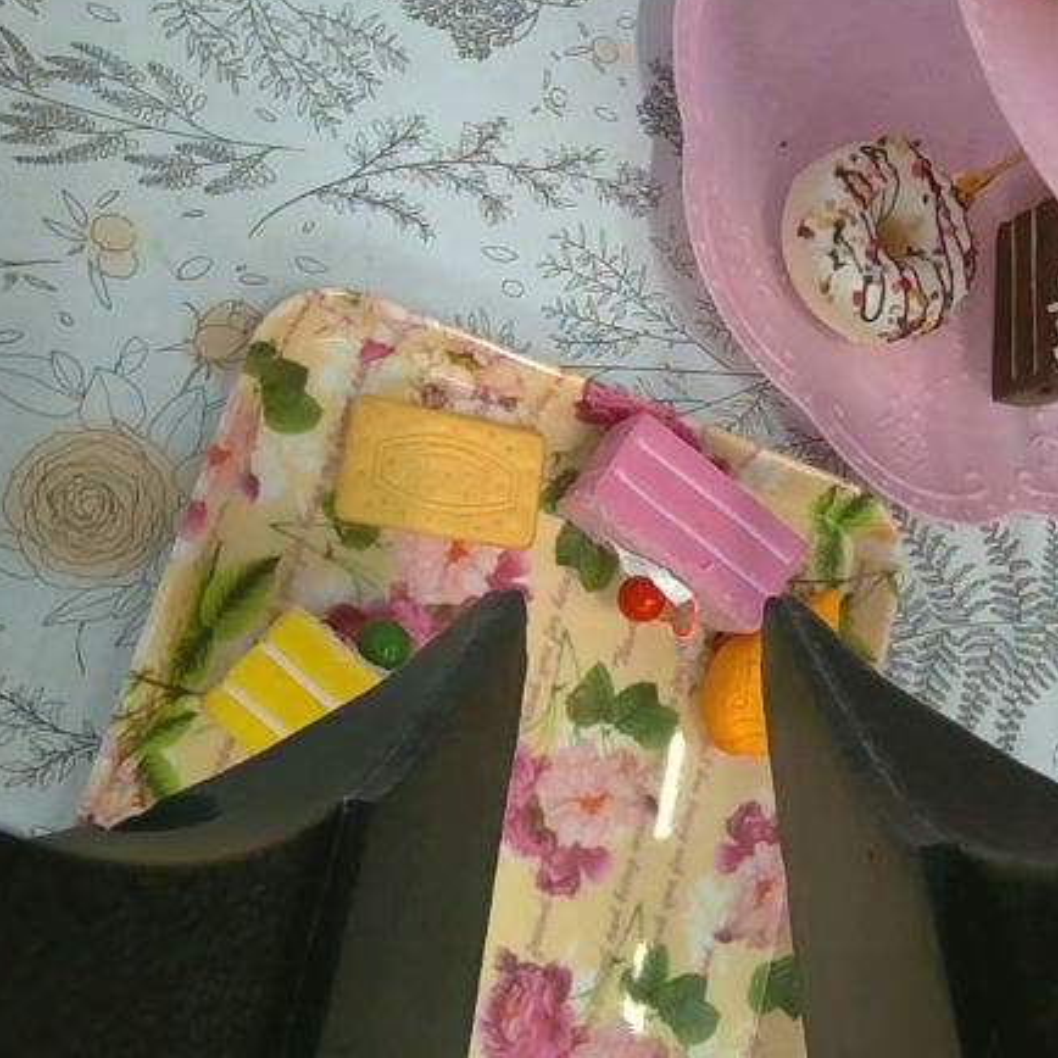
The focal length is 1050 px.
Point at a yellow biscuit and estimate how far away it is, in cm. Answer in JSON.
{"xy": [437, 466], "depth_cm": 29.0}
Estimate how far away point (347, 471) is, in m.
0.280
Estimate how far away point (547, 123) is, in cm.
33.1
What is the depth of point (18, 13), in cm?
27.0
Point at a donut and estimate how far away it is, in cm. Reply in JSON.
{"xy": [881, 252], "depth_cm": 33.5}
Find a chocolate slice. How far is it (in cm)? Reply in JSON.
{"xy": [1039, 242], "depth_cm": 38.1}
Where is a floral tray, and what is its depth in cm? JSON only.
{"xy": [637, 954], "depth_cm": 30.5}
